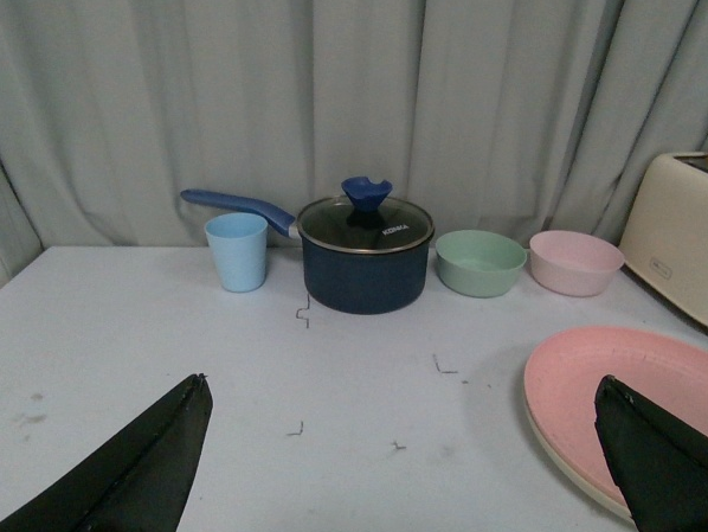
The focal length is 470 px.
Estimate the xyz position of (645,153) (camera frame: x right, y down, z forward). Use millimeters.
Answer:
(390, -150, 634)

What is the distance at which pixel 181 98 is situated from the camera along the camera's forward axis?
22.85 inches

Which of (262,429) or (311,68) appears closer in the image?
(262,429)

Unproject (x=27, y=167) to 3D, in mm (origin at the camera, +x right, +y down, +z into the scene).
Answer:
(-429, -129, 616)

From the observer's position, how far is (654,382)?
1.498 feet

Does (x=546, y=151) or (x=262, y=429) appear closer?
(x=262, y=429)

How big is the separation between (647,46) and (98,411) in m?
0.72

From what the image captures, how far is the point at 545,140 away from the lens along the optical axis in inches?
24.87

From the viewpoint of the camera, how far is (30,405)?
438 millimetres

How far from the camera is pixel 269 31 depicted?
21.27 inches

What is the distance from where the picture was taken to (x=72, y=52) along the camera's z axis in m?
0.55

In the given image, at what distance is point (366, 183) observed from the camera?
0.58 metres

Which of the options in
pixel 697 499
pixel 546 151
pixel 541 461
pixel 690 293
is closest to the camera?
pixel 697 499

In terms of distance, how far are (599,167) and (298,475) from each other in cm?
55.5

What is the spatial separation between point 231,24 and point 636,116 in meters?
0.51

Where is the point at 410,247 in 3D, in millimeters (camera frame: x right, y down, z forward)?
(63, -21, 535)

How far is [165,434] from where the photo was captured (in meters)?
0.08

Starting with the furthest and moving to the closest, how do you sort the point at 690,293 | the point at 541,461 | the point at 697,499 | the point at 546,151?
the point at 546,151 → the point at 690,293 → the point at 541,461 → the point at 697,499

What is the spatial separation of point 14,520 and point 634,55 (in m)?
0.69

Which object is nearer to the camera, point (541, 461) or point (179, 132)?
point (541, 461)

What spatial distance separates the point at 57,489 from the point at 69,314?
583 millimetres

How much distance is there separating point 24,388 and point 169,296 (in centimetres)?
18.7

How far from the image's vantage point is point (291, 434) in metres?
0.41
